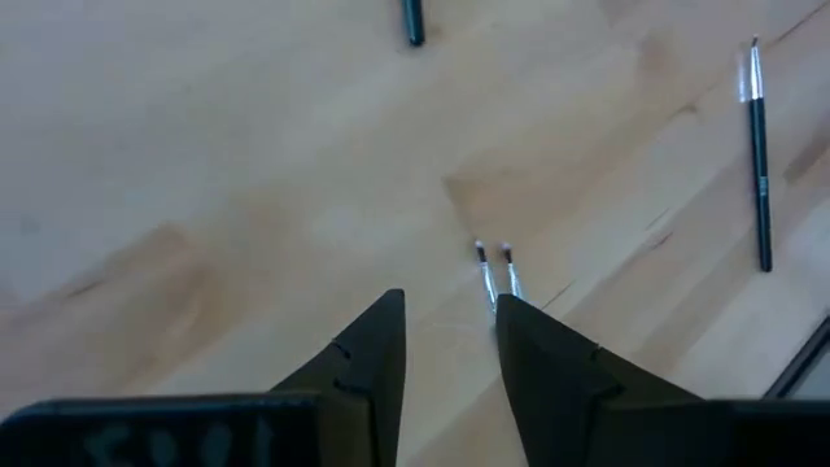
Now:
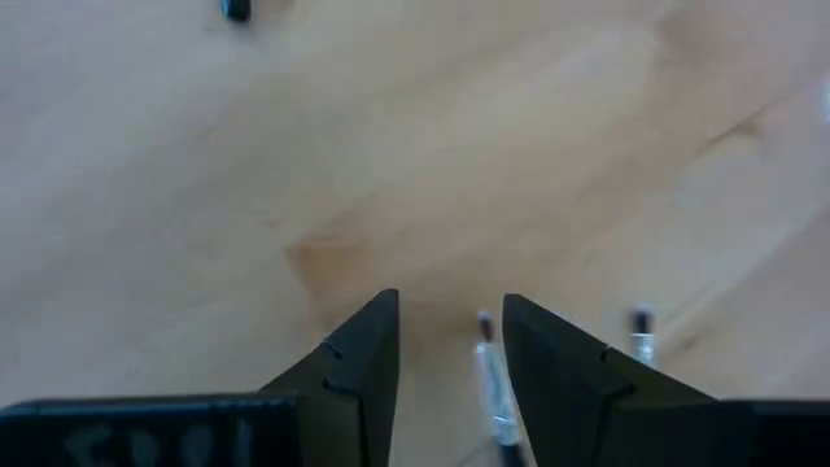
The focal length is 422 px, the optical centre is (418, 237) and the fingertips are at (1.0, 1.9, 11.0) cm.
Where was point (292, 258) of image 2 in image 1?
[445, 184]
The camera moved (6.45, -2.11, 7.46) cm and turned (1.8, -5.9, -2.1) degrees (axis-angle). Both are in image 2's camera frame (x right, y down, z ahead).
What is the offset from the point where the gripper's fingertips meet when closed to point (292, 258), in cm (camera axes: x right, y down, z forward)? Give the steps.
In image 1: (445, 184)
Lens distortion: small
Without the rotation = (445, 184) rotated by (-1.8, 5.9, 2.1) degrees = (491, 199)
Disparity in x = 491 - 292 = 199 px
Pixels from centre = 491 - 418 = 73 px
Depth = (focal length * move right - pixels from centre * move ahead) / disparity = (422 * 6.45 - 73 * 7.46) / 199 = (2721.9 - 544.58) / 199 = 2177.32 / 199 = 10.9 cm
Right of the camera = (x - centre x) * depth / focal length = (292 - 418) * 10.9 / 422 = -3.3 cm
Down from the camera = (y - centre y) * depth / focal length = (258 - 237) * 10.9 / 422 = 0.5 cm
From the fingertips = (right, down, depth) - fingertips = (-3.3, 0.5, 10.9) - (1.0, 1.9, 11.0) = (-4.3, -1.4, -0.1) cm
Would the fingertips close on that exact spot? maybe
